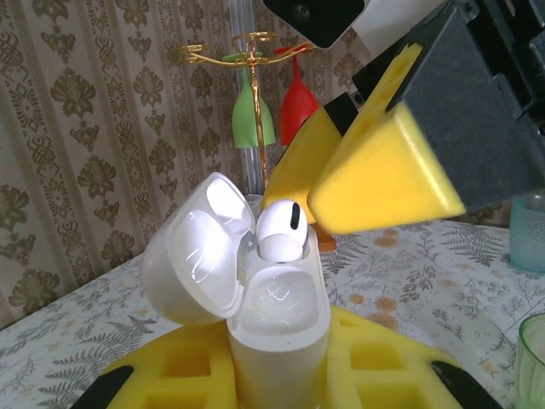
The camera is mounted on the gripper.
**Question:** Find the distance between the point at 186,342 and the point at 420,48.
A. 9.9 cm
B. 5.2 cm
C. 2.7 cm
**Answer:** A

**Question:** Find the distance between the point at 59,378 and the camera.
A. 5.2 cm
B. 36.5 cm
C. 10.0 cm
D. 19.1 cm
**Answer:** B

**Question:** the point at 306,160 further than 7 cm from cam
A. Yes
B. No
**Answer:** A

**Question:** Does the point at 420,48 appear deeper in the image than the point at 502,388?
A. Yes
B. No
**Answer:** B

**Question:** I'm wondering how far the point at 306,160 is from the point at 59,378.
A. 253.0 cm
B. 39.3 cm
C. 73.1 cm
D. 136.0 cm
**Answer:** B

